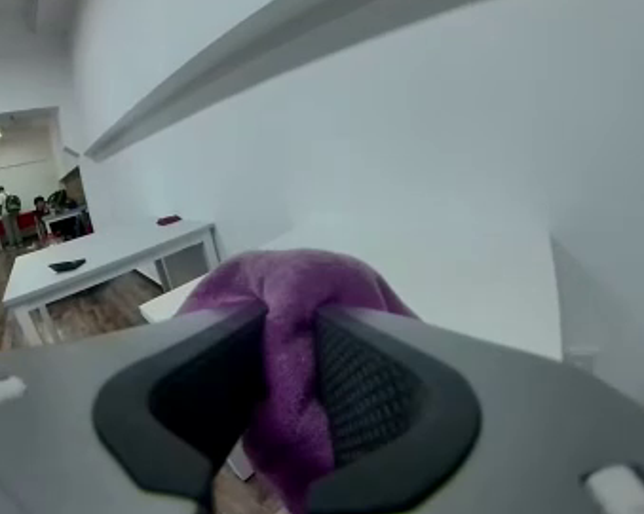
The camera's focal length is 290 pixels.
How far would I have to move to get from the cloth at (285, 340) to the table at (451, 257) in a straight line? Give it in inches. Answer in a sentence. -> The 3D distance between the cloth at (285, 340) and the table at (451, 257) comes to 23.8 inches.
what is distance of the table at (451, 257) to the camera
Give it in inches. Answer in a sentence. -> Measured from the camera, the table at (451, 257) is 24.9 inches away.
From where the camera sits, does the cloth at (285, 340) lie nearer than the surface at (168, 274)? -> Yes.
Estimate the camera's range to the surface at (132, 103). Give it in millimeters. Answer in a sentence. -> The distance between the lens and the surface at (132, 103) is 1197 millimeters.
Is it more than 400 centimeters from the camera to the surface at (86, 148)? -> No.
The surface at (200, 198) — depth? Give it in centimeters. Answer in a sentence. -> Along the camera's viewing axis, the surface at (200, 198) is 136.8 centimeters out.
